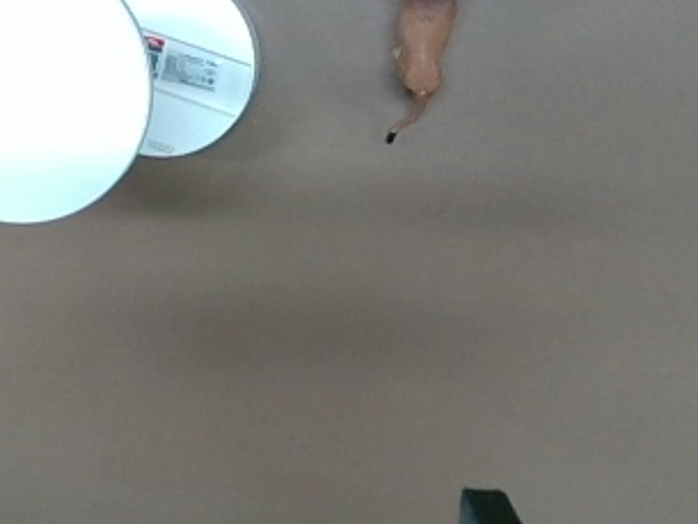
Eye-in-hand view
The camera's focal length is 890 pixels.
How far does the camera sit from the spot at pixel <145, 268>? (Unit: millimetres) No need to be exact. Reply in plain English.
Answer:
Measured from the camera, the spot at pixel <145, 268> is 598 millimetres away.
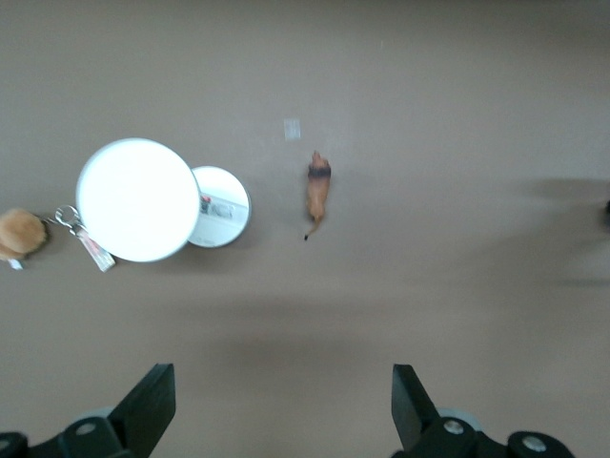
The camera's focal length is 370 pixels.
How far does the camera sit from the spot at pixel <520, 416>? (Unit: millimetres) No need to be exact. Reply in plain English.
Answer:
Measured from the camera, the spot at pixel <520, 416> is 620 millimetres away.
